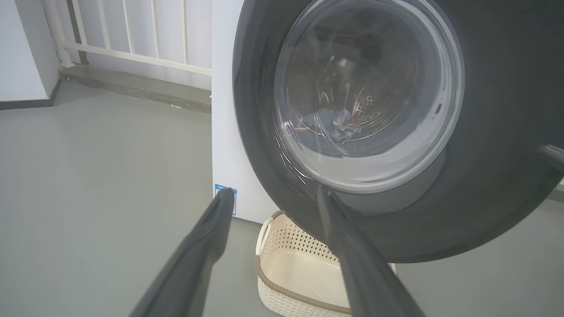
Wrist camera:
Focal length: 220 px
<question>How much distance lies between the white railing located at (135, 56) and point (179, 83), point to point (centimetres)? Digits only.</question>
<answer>29.6</answer>
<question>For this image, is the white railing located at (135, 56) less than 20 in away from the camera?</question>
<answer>No.</answer>
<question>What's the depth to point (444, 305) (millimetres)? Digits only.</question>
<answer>587</answer>
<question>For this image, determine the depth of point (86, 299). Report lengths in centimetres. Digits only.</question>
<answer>45.1</answer>
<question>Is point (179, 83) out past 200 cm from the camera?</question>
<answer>No.</answer>
